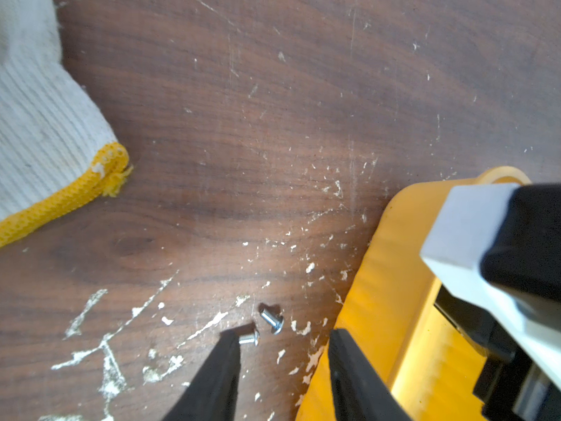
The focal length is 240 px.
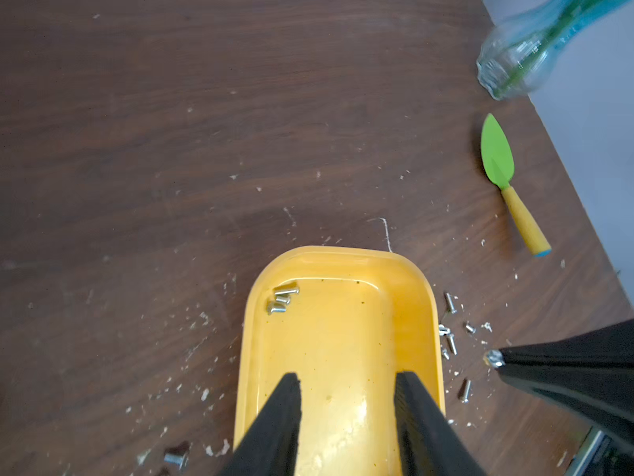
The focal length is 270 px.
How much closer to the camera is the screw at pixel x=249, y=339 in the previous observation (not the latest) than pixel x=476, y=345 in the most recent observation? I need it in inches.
6.5
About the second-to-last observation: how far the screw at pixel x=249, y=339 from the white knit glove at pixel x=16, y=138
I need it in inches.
5.7
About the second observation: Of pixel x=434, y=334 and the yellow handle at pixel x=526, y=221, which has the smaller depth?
pixel x=434, y=334
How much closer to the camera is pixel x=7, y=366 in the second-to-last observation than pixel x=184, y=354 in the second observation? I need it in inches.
4.9
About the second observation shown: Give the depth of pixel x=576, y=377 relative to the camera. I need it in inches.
3.8
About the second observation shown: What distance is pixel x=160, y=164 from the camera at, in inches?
10.2
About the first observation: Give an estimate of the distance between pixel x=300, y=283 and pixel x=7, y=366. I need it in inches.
5.9
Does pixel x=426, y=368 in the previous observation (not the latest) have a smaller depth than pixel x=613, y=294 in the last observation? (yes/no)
Yes.
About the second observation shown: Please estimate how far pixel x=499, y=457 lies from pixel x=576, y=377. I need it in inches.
11.6
